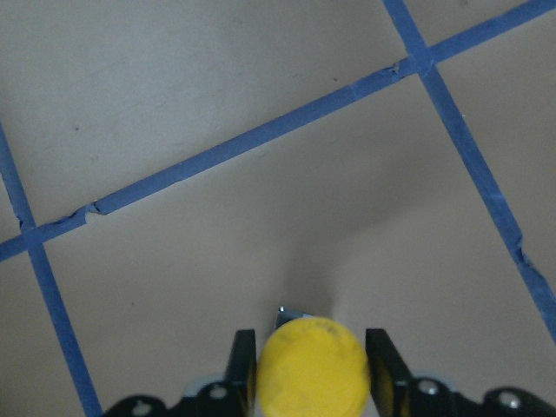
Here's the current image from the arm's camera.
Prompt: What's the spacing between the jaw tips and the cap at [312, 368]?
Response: 0.9 centimeters

